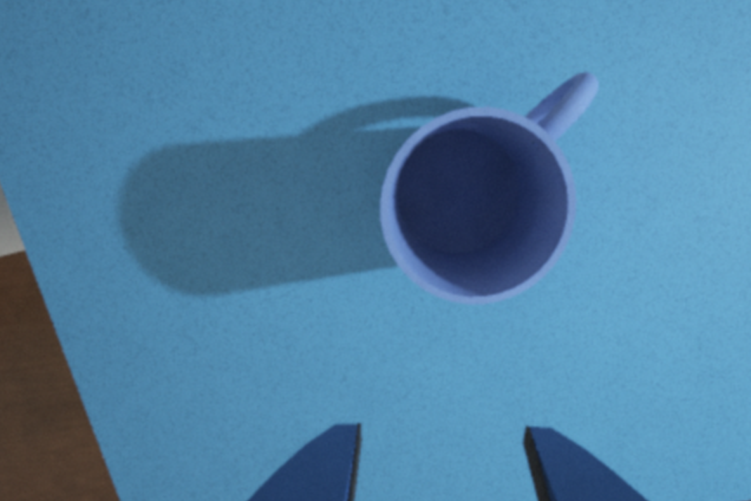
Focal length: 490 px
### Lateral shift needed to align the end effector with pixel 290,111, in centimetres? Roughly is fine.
Left: 8 centimetres.

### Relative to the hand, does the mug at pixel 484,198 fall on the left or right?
Right.

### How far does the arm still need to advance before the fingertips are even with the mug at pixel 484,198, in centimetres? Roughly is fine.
Roughly 17 centimetres.

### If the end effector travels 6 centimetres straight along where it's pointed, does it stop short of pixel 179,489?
Yes.

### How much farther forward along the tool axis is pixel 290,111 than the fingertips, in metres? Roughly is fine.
Roughly 0.18 metres.

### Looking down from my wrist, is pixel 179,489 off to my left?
Yes.

